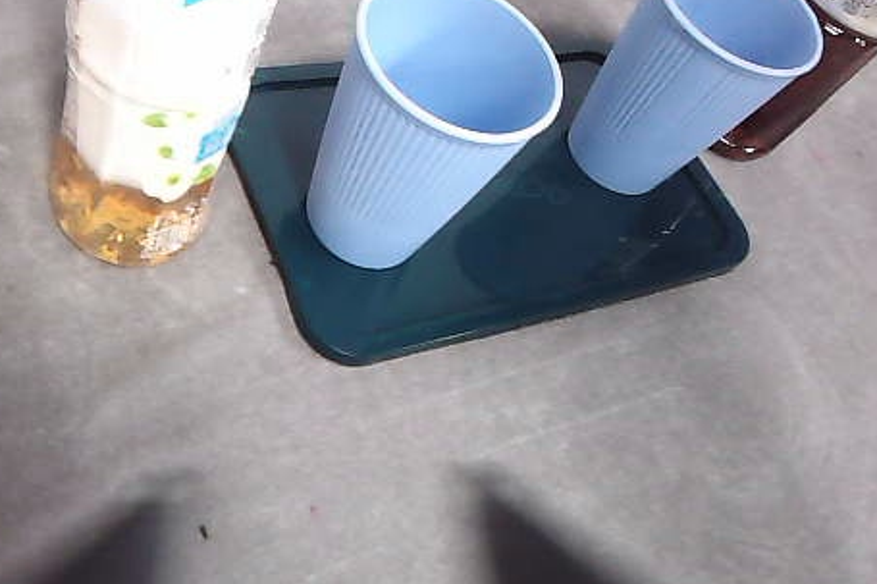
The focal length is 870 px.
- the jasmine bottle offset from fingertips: left by 1.8 in, then up by 2.0 in, then forward by 6.4 in
